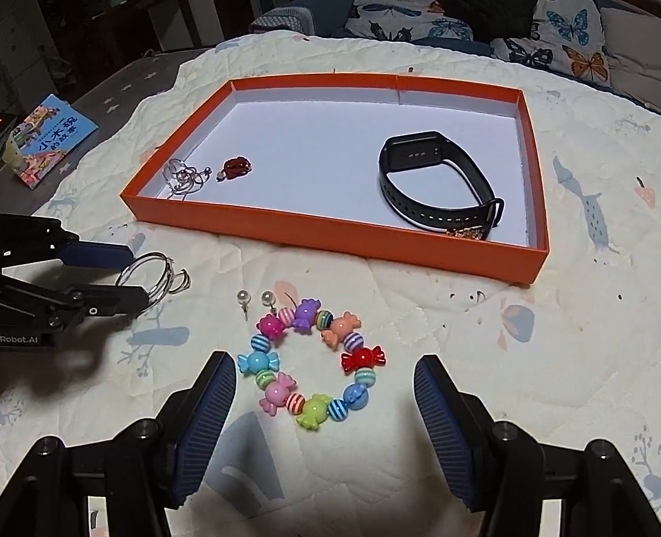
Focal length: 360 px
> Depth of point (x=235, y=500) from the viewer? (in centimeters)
about 13.4 centimetres
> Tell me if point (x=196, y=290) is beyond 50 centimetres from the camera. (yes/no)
no
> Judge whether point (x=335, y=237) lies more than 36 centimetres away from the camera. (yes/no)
no
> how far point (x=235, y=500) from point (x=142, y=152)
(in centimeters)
about 34.2 centimetres
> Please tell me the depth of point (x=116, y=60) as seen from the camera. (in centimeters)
about 182.1 centimetres
